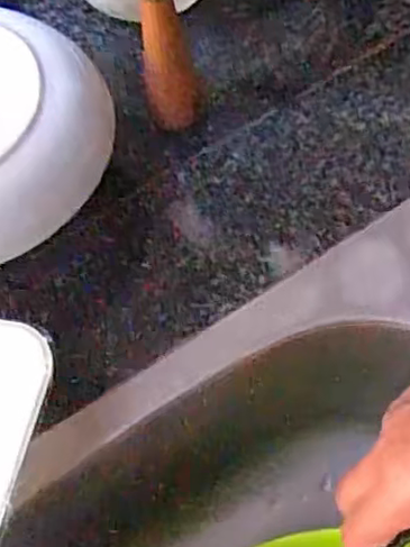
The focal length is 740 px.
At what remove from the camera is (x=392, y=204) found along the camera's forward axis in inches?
17.72

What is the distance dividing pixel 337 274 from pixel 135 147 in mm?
152

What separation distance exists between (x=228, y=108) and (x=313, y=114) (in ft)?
0.183

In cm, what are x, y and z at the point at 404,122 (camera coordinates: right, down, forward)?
(12.7, -9.5, 47.8)

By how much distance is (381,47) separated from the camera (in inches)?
20.21

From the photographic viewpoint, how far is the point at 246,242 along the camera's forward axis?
0.448 m

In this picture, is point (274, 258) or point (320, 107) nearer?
point (274, 258)

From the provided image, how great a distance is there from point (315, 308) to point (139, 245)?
0.366 ft

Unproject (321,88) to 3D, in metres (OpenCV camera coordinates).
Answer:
(0.076, -0.120, 0.494)

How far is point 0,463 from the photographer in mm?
381

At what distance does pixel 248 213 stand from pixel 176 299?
0.234 ft

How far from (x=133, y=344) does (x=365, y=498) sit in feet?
0.506

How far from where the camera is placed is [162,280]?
43.9 cm

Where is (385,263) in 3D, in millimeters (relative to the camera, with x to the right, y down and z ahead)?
(106, -6, 433)

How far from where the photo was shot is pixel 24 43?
16.78 inches

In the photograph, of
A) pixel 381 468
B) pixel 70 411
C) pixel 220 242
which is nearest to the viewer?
pixel 381 468

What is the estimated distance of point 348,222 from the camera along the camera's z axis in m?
0.447

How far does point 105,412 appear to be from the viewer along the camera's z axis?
0.411 metres

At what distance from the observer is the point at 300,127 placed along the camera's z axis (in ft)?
1.582

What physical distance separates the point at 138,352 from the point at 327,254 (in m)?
0.125

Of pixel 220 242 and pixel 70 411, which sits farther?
pixel 220 242

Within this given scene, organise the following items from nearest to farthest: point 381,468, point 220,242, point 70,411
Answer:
1. point 381,468
2. point 70,411
3. point 220,242
